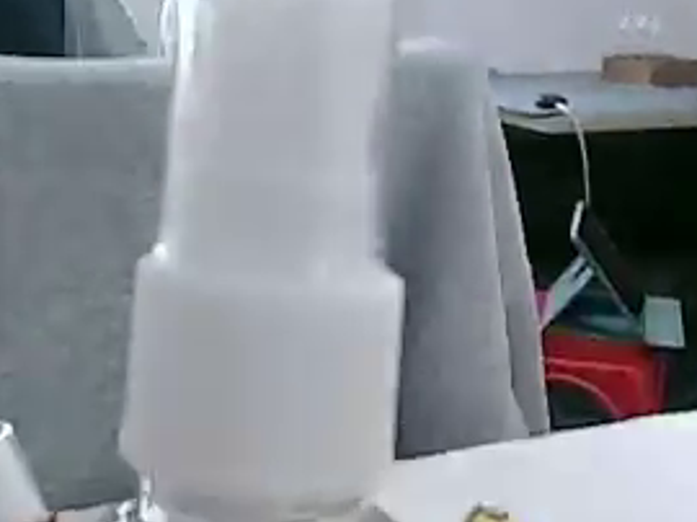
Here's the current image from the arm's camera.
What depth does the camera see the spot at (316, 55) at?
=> 0.092 metres.
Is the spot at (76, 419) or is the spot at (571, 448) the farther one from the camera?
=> The spot at (571, 448).
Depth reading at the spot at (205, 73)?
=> 0.093 metres.
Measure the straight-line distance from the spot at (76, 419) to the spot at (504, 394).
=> 0.242 metres.
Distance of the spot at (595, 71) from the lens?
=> 2.784 metres.
